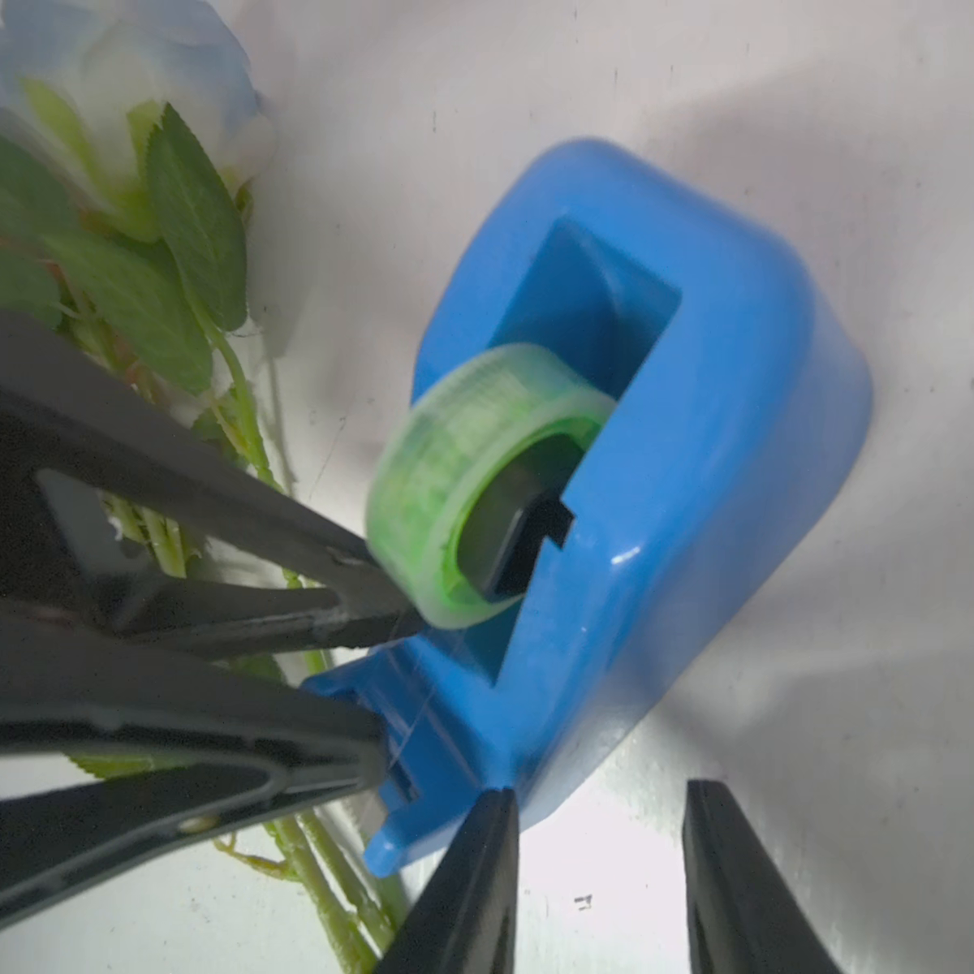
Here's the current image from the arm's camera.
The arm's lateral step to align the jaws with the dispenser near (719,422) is 1.7 centimeters right.
